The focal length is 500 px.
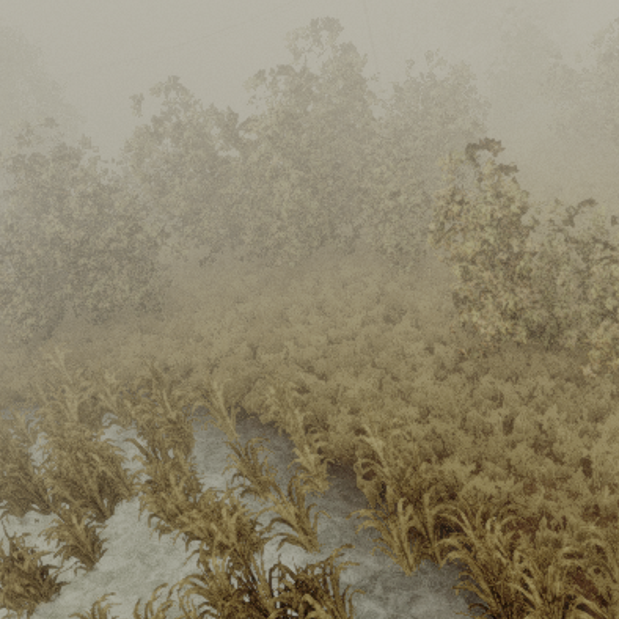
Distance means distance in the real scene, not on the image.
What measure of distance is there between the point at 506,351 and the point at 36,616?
385 inches

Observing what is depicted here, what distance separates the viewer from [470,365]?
1073cm

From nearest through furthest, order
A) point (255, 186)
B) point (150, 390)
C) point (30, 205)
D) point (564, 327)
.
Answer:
point (564, 327), point (150, 390), point (255, 186), point (30, 205)

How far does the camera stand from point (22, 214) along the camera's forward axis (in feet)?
75.9

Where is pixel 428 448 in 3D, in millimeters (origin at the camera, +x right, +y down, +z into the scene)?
(2070, 2348, 8952)

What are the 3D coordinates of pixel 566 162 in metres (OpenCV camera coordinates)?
(10.64, -6.14, 19.95)

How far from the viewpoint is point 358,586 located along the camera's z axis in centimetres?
772

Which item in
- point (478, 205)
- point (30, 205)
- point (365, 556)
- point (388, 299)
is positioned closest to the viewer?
point (365, 556)

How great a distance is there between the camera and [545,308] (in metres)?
9.46

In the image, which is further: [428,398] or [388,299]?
[388,299]

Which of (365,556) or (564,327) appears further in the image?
(564,327)

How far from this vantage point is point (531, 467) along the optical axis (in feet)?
26.3

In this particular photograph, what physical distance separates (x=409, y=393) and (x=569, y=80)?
678 inches

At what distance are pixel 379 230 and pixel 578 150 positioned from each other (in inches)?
482

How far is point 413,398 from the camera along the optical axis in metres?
10.2

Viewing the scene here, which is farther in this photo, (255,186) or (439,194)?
(255,186)

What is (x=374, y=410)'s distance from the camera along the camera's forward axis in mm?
10372

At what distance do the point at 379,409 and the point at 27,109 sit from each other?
109 ft

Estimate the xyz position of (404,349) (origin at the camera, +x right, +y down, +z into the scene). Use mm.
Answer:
(2227, 865, 11781)

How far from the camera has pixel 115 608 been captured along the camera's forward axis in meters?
8.84

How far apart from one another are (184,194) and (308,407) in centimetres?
1082

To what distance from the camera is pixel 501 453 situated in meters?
8.53
